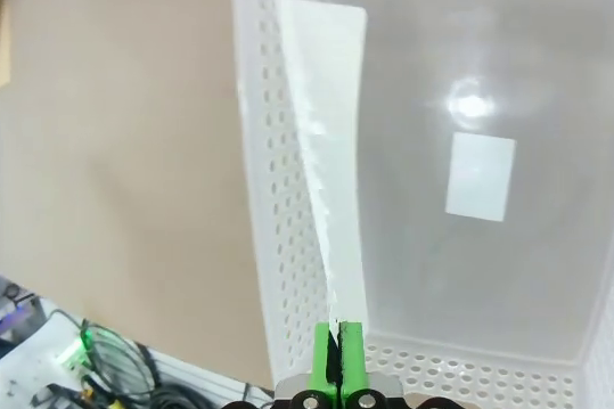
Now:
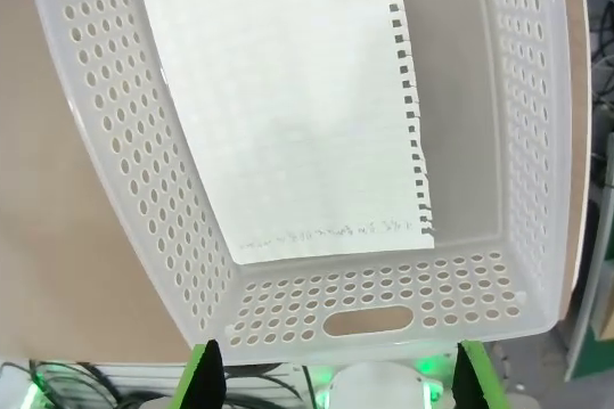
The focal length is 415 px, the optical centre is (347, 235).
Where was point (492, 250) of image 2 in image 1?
[567, 375]
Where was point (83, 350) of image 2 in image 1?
[151, 336]
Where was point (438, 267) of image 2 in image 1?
[516, 377]
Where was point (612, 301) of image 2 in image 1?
out of view
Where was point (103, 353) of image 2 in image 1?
[169, 346]
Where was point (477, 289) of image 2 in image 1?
[544, 408]
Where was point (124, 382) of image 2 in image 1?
[170, 371]
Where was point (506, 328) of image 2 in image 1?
out of view
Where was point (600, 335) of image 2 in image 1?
out of view
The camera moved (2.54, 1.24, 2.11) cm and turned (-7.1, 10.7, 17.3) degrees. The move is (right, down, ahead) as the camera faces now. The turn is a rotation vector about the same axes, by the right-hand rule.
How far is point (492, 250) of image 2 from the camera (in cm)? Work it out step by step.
Same point in image 1: (567, 375)
Lens distortion: too large to triangulate
Estimated depth ≈ 26.0 cm
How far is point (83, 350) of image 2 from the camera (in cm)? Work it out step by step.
Same point in image 1: (151, 336)
Lens distortion: too large to triangulate
Estimated depth ≈ 38.0 cm
